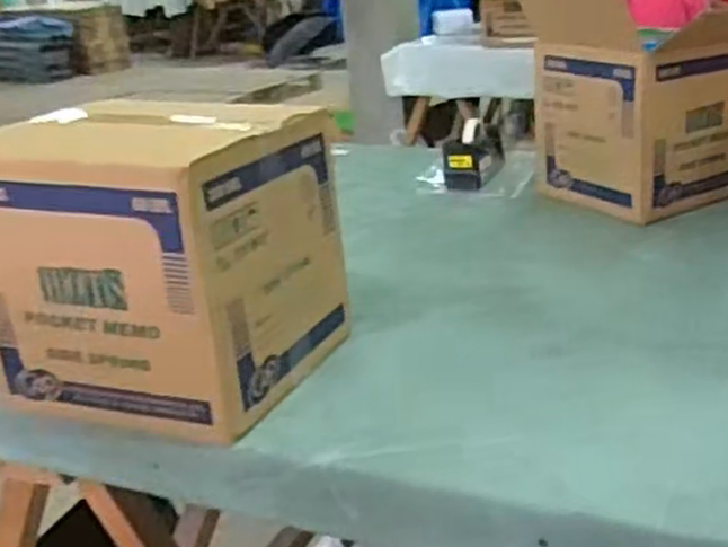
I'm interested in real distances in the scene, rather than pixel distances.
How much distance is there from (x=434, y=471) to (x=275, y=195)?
0.35m

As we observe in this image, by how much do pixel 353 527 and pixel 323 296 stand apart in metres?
0.30

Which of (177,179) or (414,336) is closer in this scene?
(177,179)

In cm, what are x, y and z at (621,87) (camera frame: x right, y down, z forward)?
(43.2, -31.4, 140.3)

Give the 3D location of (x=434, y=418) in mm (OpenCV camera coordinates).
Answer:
(78, 158, 944)

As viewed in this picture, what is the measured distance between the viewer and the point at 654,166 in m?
1.42

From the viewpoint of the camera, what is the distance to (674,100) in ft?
4.66

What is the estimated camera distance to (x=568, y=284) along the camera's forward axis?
132.2cm

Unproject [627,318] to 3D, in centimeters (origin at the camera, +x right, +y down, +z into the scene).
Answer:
(37.7, 6.5, 120.2)

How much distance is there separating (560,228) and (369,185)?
0.43 m

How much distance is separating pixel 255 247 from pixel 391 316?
0.31m

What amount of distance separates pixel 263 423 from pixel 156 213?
0.25m

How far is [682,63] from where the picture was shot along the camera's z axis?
1380 millimetres

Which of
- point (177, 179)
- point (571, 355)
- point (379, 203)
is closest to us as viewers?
point (177, 179)

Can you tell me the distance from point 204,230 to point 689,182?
956mm

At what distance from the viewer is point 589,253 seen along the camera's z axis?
138.1 centimetres

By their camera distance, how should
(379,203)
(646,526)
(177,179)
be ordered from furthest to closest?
(379,203)
(177,179)
(646,526)

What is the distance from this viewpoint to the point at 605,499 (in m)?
0.76

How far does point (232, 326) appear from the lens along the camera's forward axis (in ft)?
3.01

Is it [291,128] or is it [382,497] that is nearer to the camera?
[382,497]

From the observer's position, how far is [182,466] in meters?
1.00

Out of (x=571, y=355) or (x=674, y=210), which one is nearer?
(x=571, y=355)

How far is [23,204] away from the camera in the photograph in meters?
0.93
